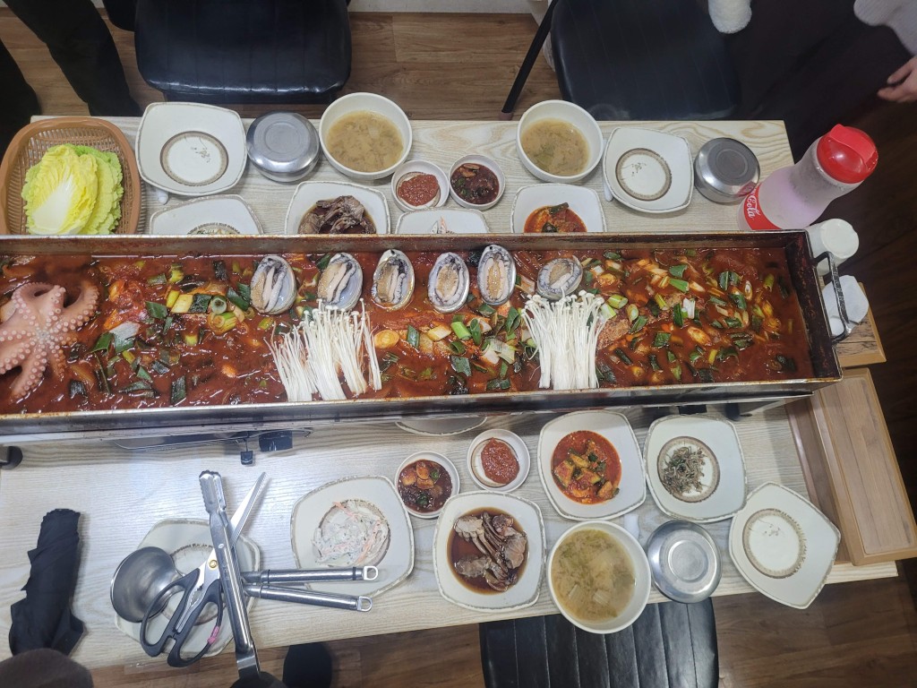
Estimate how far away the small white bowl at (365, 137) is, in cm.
103.2
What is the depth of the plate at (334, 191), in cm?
100.4
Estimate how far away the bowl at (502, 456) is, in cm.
94.5
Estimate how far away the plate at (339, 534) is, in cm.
88.2
